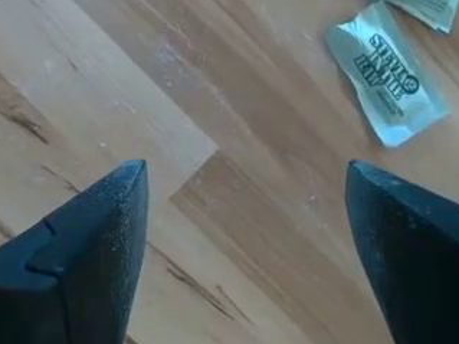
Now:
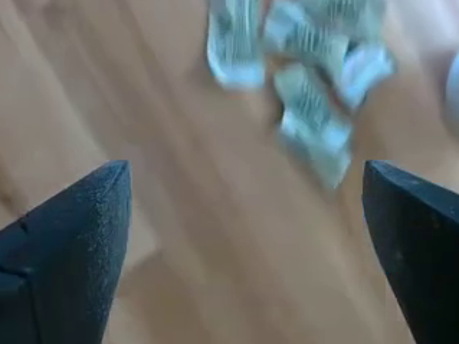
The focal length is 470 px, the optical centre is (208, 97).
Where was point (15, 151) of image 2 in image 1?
[18, 67]
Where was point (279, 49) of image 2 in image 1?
out of view
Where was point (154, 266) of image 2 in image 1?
[217, 171]
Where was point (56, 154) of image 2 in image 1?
[66, 60]
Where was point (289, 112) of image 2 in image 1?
out of view
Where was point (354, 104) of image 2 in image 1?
out of view
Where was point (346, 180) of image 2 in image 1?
out of view
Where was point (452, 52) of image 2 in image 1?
out of view
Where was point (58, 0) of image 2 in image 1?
out of view
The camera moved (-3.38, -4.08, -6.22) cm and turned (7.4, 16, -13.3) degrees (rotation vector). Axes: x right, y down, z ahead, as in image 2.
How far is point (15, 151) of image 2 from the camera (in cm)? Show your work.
In image 1: (18, 67)
Lens distortion: small
With the camera's turn undone = (18, 67) rotated by (-7.4, -16, 13.3) degrees = (-149, 61)
Shift in x = -149 − 15 = -164 px
Pixels from centre = -149 − 208 = -357 px
Depth = (focal length × move right − pixels from centre × move ahead) ÷ shift = (470 × (-3.38) − (-357) × (-6.22)) ÷ (-164) = (-1588.6 − 2220.54) ÷ (-164) = -3809.14 ÷ (-164) = 23.2 cm
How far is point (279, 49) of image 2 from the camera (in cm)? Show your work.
In image 1: out of view, so can't triangulate
Depth by eye ≈ 28.8 cm
